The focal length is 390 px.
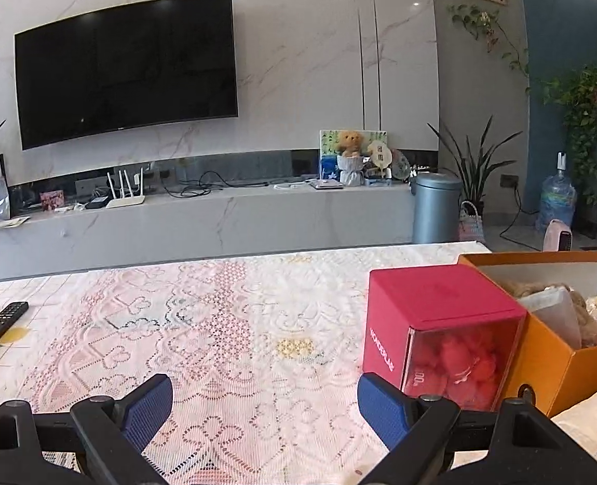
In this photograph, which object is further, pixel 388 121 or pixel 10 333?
pixel 388 121

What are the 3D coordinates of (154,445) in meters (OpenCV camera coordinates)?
(-0.128, 0.181, 0.297)

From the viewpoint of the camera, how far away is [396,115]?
2103 mm

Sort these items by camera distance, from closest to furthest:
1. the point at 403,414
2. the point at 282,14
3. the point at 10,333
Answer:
the point at 403,414 → the point at 10,333 → the point at 282,14

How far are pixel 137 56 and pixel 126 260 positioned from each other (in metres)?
1.05

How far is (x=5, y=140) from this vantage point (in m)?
1.71

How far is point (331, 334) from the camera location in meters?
0.48

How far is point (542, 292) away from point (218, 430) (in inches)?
13.58

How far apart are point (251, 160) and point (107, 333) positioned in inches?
65.72

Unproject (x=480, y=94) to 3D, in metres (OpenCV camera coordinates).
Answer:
(1.161, -0.961, 2.145)

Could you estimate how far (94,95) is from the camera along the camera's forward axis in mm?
1692

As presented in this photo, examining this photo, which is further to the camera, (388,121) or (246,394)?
(388,121)

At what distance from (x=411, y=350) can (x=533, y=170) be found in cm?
268.2

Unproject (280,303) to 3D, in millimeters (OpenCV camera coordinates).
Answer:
(-27, 89, 566)

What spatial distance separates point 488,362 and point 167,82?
189.1 cm

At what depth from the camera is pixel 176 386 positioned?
38.0 cm

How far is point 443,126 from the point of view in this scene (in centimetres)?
216.9

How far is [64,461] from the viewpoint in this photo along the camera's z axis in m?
0.26

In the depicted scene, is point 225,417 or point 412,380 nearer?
point 412,380

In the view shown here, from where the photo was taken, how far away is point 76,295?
589mm

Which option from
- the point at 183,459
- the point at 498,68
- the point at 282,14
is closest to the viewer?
the point at 183,459

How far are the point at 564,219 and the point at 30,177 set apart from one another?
3376mm

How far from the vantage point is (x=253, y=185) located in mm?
2034
